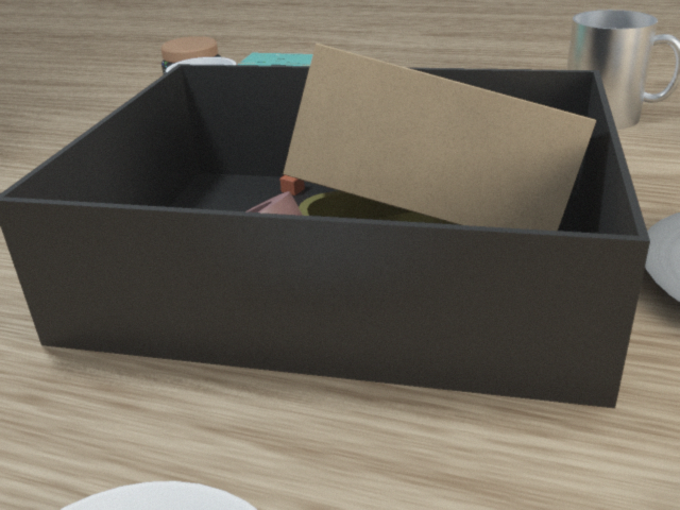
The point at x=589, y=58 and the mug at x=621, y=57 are 0.033m apart.
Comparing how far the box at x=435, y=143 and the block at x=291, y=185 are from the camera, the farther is the block.
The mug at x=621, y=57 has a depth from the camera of 0.768m.
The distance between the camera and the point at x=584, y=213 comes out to 0.608m.
